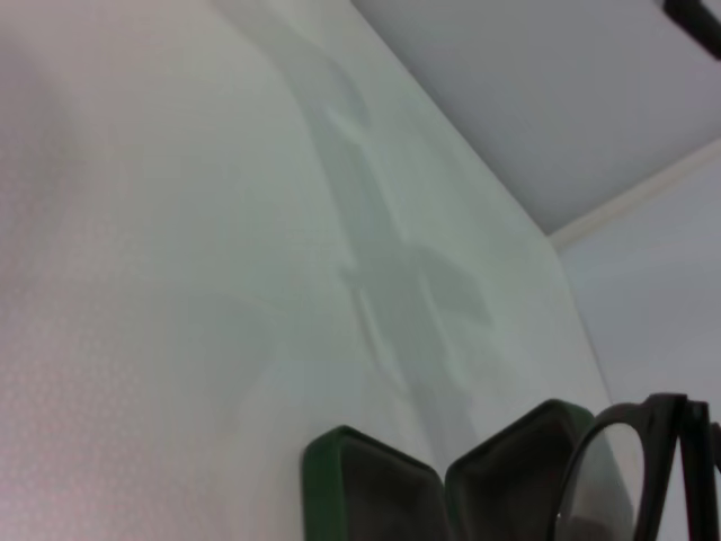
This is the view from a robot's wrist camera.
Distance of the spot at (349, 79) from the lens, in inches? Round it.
18in
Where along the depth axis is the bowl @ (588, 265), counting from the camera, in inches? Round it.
Bowl not visible
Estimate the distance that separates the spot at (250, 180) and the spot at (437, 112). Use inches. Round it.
14in
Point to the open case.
(327, 467)
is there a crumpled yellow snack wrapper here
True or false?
False
